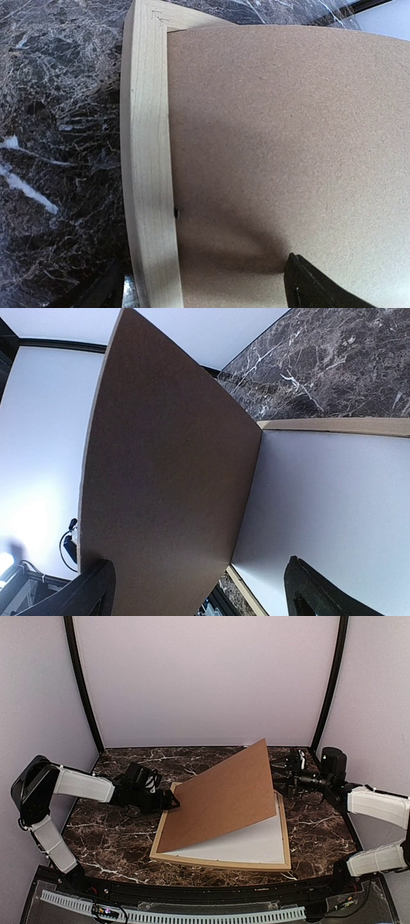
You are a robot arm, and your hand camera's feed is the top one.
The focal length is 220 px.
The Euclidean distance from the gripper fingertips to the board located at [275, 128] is 0.074 m.
